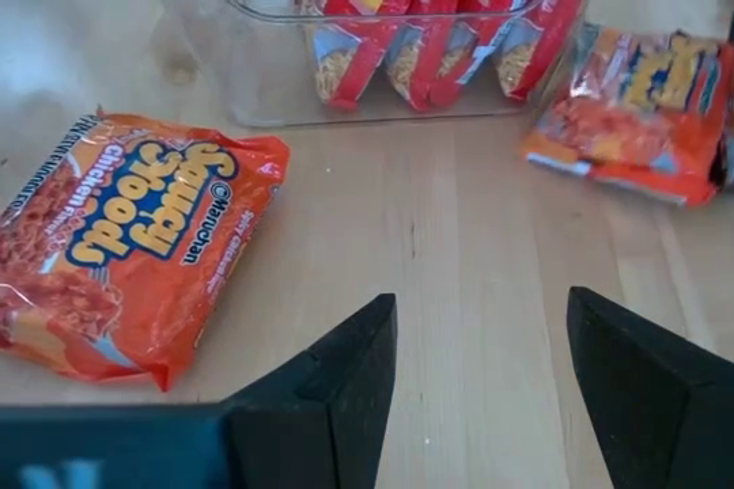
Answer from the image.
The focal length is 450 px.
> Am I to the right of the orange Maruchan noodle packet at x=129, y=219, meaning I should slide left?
yep
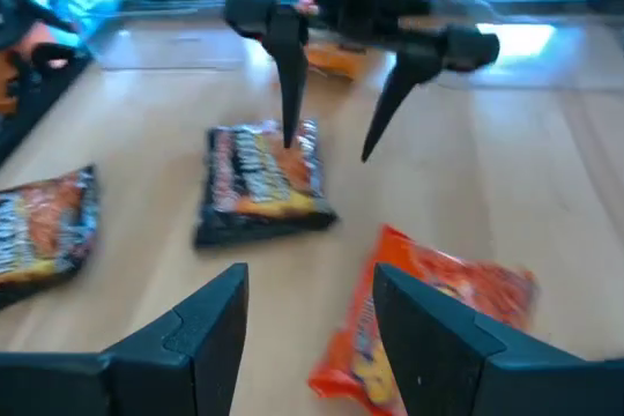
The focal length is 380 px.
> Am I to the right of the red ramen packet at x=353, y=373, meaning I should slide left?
nope
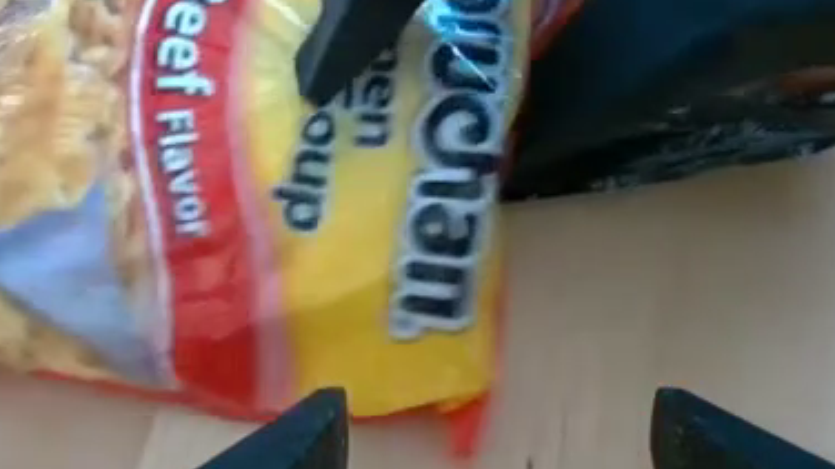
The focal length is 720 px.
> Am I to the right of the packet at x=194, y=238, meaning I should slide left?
yep
